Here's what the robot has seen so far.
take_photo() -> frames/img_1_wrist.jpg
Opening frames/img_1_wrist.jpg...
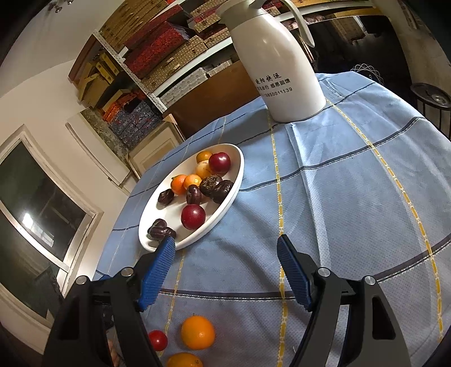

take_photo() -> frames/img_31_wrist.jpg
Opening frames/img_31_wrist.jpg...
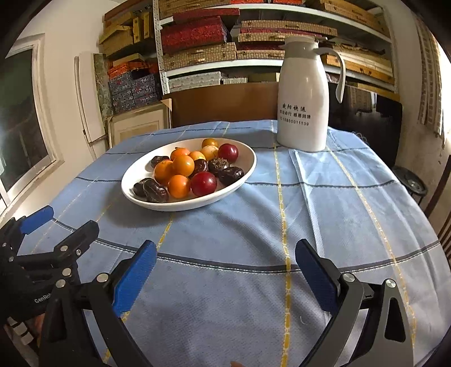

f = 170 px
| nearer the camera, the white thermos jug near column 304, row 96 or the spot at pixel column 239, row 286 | The spot at pixel column 239, row 286 |
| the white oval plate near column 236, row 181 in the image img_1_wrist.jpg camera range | 23.7 cm |
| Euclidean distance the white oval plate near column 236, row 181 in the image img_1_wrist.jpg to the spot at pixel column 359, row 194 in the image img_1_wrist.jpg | 15.9 cm |
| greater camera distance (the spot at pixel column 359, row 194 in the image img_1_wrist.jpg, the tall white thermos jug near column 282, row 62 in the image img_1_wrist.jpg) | The tall white thermos jug near column 282, row 62 in the image img_1_wrist.jpg |
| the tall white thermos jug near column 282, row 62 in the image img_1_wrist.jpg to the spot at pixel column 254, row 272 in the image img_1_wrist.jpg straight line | 33.7 cm |
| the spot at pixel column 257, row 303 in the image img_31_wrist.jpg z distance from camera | 13.8 cm |
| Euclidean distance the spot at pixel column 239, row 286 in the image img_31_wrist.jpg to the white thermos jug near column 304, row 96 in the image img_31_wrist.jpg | 38.7 cm |
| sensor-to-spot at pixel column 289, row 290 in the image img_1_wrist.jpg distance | 13.7 cm |
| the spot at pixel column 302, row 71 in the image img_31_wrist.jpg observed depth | 29.5 cm |
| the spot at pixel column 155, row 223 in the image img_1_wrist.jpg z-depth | 30.7 cm |
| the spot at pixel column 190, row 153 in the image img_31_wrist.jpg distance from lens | 32.6 cm |
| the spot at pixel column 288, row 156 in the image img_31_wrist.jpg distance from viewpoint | 36.9 cm |
